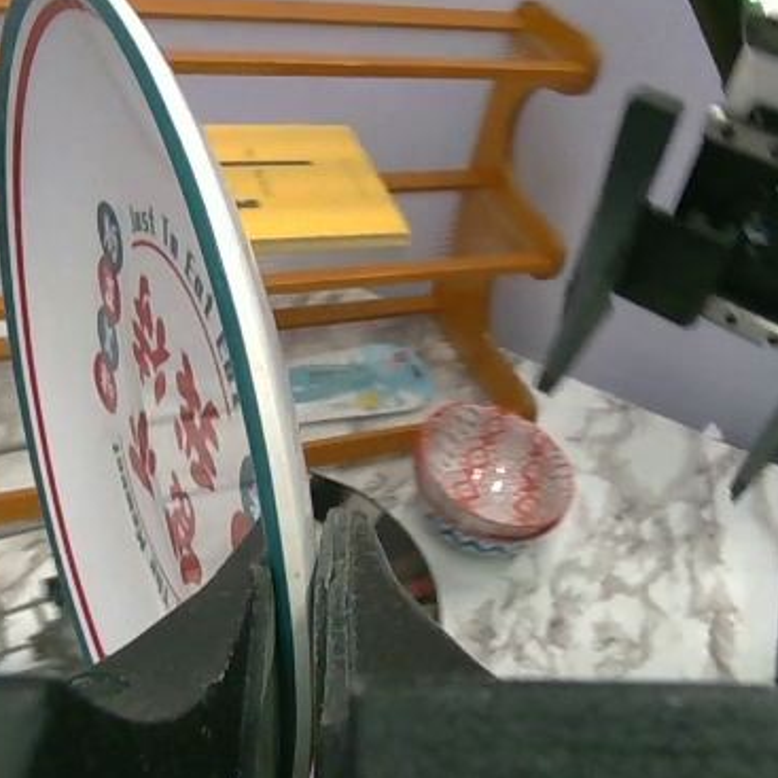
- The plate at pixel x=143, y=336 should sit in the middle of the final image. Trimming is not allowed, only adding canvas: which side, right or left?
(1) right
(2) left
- 2
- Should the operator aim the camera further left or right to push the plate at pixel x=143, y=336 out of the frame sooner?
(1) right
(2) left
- 1
